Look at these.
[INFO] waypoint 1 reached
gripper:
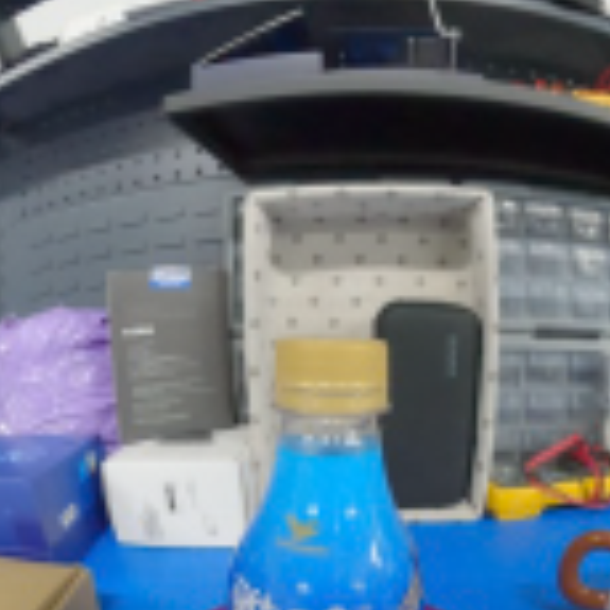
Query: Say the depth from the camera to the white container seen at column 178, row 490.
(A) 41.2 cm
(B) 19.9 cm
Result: A
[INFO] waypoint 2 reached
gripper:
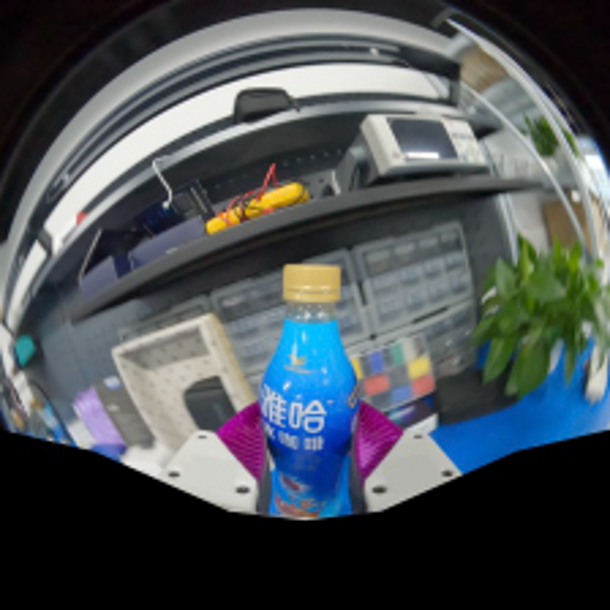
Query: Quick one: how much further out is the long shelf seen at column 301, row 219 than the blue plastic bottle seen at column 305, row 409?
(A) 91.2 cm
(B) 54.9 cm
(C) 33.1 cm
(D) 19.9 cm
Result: D
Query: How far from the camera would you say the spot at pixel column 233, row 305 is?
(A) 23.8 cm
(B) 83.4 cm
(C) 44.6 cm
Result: C
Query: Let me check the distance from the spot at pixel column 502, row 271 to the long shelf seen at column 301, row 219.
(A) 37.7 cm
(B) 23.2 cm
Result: A
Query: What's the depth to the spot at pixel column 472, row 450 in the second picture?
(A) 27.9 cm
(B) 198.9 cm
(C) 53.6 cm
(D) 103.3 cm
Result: A
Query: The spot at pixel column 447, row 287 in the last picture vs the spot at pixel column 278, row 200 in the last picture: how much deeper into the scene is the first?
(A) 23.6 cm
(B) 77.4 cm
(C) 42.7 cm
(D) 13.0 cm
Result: D
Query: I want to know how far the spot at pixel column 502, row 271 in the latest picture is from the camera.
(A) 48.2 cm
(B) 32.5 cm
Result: B
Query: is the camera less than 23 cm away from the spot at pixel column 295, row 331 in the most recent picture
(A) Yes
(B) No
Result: A
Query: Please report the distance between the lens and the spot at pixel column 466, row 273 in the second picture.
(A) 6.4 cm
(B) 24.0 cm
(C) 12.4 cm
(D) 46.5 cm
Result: D
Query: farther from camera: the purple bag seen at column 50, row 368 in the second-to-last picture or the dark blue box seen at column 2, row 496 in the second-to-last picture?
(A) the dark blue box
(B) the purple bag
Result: B
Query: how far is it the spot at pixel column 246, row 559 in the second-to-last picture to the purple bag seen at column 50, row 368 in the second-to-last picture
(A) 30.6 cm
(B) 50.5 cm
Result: B
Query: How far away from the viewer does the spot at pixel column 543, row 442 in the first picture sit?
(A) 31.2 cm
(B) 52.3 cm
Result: B
